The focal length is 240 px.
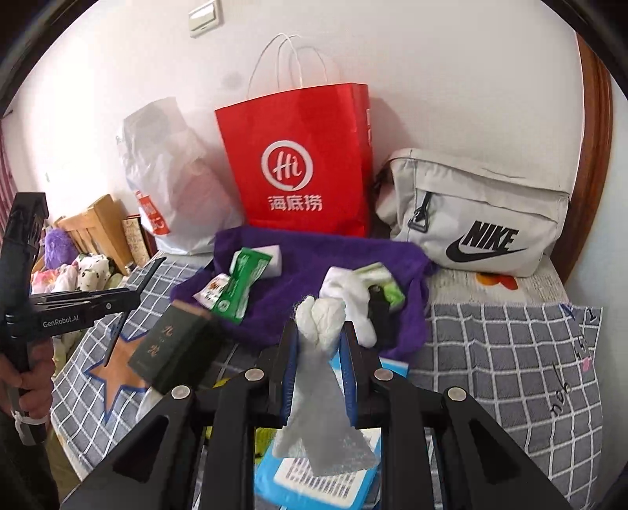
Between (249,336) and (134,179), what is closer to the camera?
(249,336)

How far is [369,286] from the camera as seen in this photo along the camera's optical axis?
0.32 m

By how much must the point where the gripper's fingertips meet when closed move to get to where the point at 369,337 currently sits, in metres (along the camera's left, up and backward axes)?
(-0.052, -0.038, -0.115)

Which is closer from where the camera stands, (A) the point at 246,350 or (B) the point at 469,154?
(A) the point at 246,350

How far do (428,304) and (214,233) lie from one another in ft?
1.29

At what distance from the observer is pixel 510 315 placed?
0.27 meters

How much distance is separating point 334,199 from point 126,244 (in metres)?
0.91

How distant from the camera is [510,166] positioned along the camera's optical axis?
1.075 ft

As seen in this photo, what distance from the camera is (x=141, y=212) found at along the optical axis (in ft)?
1.41

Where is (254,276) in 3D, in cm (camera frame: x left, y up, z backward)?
(9.6, -1.4, -35.3)

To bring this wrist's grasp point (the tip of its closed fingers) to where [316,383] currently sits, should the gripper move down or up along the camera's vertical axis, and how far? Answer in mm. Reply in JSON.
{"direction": "down", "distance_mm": 18}

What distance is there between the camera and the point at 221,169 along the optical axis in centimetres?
50.4

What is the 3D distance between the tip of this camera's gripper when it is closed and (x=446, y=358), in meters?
0.20

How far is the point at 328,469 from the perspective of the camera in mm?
80

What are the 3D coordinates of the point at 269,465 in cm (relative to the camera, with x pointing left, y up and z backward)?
(3.9, -15.7, -14.1)

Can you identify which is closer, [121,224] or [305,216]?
[305,216]

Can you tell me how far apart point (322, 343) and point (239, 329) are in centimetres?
19.6

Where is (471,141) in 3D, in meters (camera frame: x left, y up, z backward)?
(-0.278, 0.229, -0.333)

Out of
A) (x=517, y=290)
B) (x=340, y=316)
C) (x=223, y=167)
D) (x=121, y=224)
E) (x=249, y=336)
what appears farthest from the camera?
(x=121, y=224)

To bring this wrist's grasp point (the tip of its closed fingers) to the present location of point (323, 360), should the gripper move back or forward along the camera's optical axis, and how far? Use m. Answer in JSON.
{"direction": "back", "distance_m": 0.019}

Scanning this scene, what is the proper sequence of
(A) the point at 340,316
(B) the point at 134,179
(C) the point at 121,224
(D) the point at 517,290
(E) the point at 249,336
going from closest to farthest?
(A) the point at 340,316 → (E) the point at 249,336 → (D) the point at 517,290 → (B) the point at 134,179 → (C) the point at 121,224

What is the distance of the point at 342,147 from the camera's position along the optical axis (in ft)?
1.00

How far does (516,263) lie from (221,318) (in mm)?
452

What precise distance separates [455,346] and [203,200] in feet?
1.52

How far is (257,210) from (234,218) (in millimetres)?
62

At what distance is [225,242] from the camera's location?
1.380ft

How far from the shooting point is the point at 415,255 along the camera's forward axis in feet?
1.10
